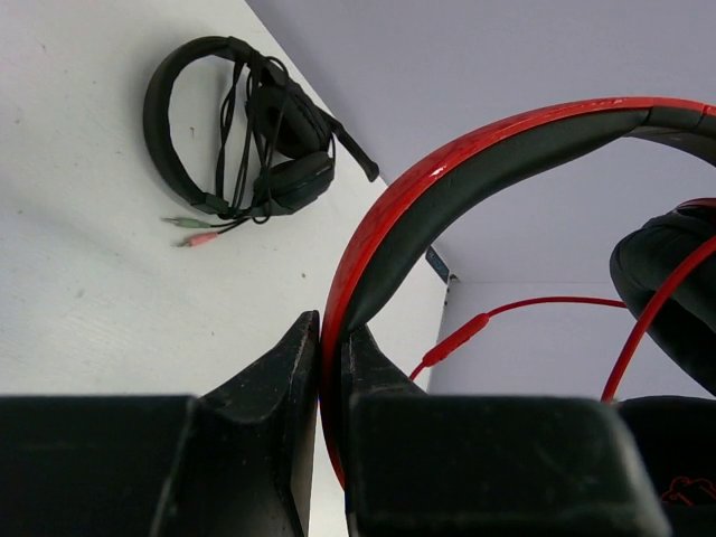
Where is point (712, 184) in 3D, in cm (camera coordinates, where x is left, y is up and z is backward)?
(-43.7, 10.7, -52.3)

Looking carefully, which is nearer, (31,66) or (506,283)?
(31,66)

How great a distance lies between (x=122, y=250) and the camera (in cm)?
35.9

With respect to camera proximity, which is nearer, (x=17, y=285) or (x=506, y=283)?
(x=17, y=285)

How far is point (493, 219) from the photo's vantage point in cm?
71.5

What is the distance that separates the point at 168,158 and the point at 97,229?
0.264 ft

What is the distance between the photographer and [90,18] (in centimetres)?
34.0

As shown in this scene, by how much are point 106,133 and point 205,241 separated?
0.399 ft

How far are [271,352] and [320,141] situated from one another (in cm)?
38.0

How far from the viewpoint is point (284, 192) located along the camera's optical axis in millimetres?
428

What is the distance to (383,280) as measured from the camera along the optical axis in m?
0.115

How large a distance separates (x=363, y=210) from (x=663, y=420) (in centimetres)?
51.1

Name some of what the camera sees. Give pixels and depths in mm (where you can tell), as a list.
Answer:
- inline control (453,341)
- headband (470,162): 109 mm

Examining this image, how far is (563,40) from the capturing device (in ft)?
1.374

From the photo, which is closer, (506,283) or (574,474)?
(574,474)

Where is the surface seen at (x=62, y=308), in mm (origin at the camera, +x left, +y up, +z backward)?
(213, -26, -323)

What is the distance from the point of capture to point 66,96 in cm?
32.6

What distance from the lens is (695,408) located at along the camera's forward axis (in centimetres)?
15.7
